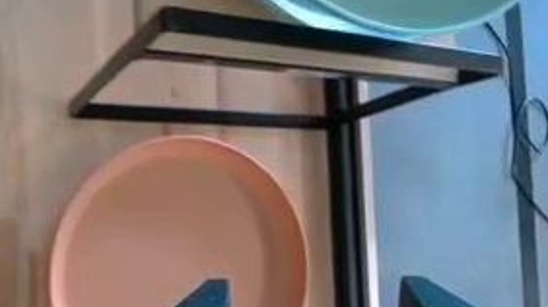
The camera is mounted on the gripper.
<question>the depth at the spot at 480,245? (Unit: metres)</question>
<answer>1.82</answer>
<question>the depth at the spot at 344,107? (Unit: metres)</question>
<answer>0.50</answer>
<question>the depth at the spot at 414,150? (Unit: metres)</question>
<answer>1.73</answer>
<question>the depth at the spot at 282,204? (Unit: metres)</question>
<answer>0.47</answer>
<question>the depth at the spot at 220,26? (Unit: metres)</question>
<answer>0.27</answer>
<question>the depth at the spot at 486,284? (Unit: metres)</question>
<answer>1.82</answer>
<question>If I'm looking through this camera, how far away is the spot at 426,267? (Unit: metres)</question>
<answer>1.70</answer>
